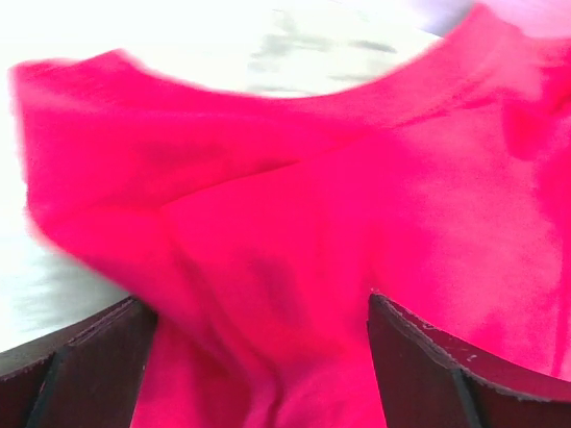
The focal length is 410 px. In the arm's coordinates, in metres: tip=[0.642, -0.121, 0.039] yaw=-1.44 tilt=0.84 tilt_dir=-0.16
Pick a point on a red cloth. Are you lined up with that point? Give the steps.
Red cloth: pixel (443, 184)
Going straight down, the gripper lands at: (254, 296)
Offset right in the picture: about 0.086 m
Offset up in the picture: about 0.045 m
Picture right, in the arm's axes = (cos(yaw), sin(yaw)) = (cos(-1.44), sin(-1.44)) = (0.130, -0.991)
Picture up, in the arm's axes = (-sin(yaw), cos(yaw)) = (0.991, 0.130)
Move = offset right * picture right + offset up * picture up = 0.086 * (0.130, -0.991) + 0.045 * (0.991, 0.130) = (0.056, -0.079) m
Target = tip + move = (0.642, -0.121) + (0.056, -0.079) = (0.698, -0.200) m
Length of the move = sqrt(0.056^2 + (-0.079)^2) = 0.097 m
Lined up (within 0.02 m)? 0.097 >= 0.02, so no
